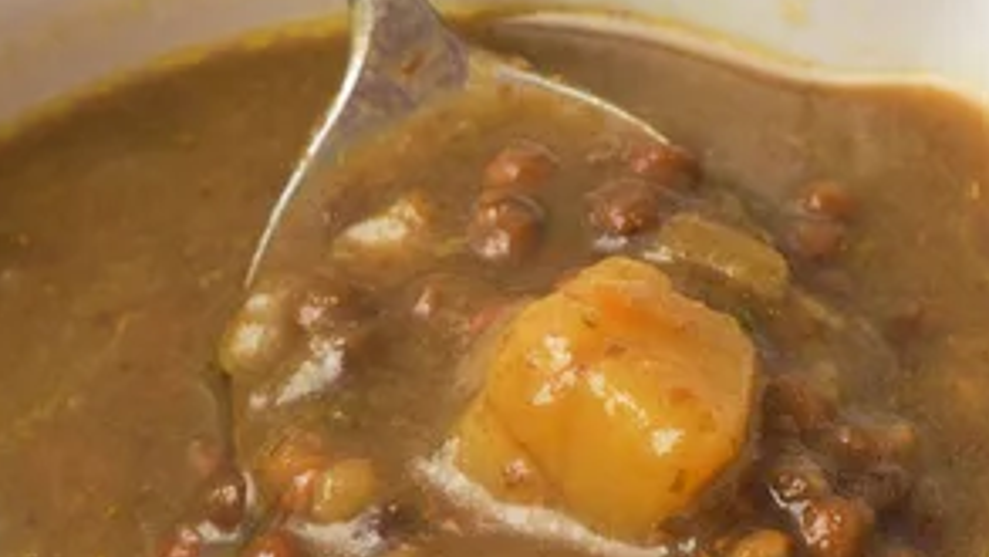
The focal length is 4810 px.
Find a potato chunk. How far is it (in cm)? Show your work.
Location: (609, 403)
Endpoints: (457, 464), (747, 342)
Size in the image = sqrt((747 - 457)^2 + (464 - 342)^2) = 315 px
True size ≈ 2.6 cm
Distance = focal length * true size / size in the image = 4810 * 2.6 / 315 = 39.7 cm
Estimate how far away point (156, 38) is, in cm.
48.1
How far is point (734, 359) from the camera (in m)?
0.407
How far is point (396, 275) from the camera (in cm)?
43.8
